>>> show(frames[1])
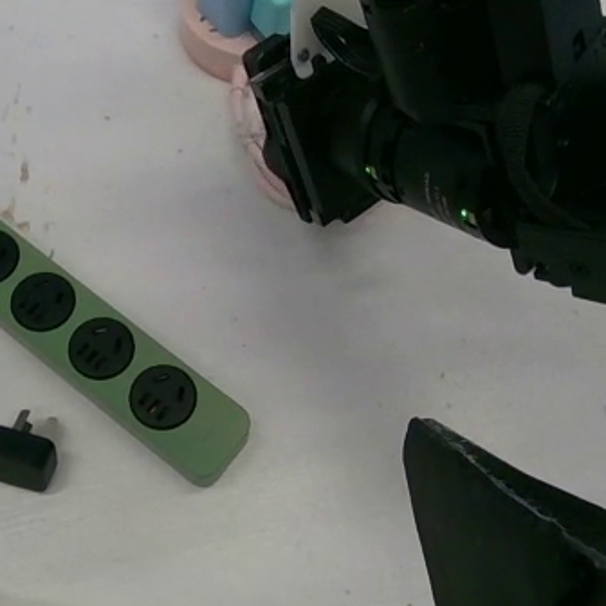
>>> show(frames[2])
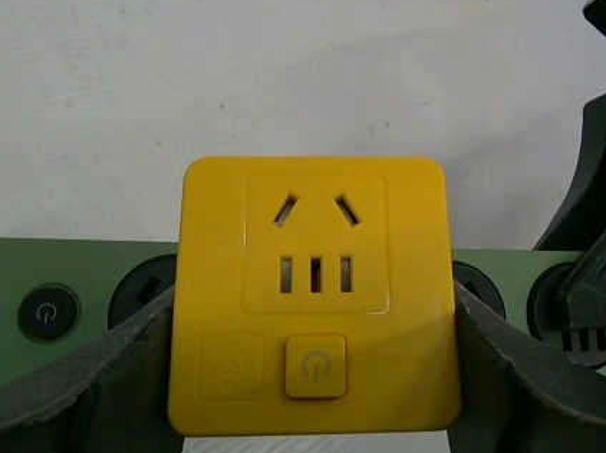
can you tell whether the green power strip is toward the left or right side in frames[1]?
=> left
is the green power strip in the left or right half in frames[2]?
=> left
